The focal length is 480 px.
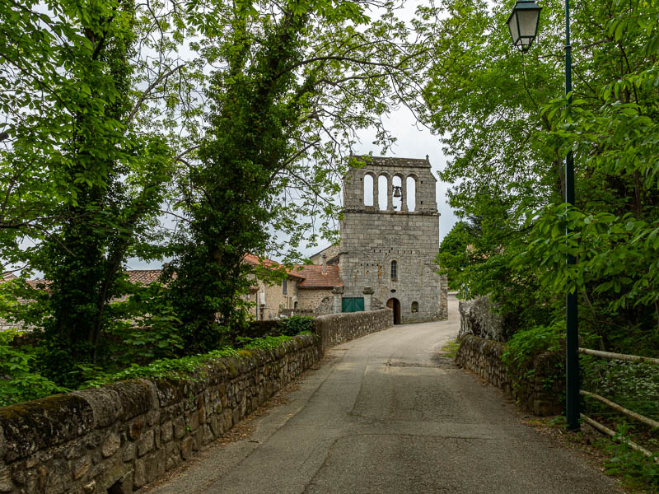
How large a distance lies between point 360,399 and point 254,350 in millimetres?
2081

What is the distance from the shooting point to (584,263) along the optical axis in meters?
4.42

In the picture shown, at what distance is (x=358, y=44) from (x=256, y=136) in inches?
165

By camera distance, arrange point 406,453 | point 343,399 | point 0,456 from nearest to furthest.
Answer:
point 0,456
point 406,453
point 343,399

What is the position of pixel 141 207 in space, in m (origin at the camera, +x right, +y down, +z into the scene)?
(-3.97, -0.82, 10.19)

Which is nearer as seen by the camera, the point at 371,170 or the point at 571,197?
the point at 571,197

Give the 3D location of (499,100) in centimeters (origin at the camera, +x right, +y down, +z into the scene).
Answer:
(342, -294, 968)

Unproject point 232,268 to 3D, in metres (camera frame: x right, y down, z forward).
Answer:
(-2.23, 0.50, 11.13)

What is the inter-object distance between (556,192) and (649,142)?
19.4 ft

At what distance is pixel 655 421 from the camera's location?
4.82m

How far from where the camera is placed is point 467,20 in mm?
10766

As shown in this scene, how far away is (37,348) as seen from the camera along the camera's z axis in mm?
10548

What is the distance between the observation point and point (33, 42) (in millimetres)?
5713

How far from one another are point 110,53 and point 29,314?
6.04m

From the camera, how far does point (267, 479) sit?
183 inches

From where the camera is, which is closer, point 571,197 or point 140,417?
point 140,417

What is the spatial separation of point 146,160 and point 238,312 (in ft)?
13.5

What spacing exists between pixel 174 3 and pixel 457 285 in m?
8.05

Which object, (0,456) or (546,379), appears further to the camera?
(546,379)

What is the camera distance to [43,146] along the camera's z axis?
6.85 meters

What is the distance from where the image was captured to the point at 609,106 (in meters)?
4.23

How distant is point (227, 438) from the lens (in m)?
6.27

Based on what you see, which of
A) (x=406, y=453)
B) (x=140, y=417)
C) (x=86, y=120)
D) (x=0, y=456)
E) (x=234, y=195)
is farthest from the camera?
(x=234, y=195)
